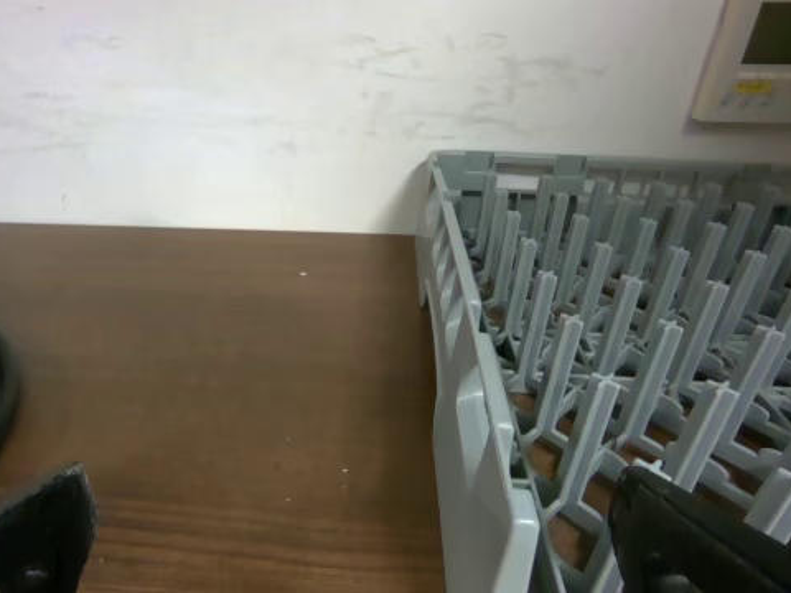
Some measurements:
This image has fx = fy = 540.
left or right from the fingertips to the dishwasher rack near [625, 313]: right
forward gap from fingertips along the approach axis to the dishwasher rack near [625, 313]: 0.24 m
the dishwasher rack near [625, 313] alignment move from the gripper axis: right by 0.18 m / down by 0.09 m
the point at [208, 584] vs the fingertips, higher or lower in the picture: lower
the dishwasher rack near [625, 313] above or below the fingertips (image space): above
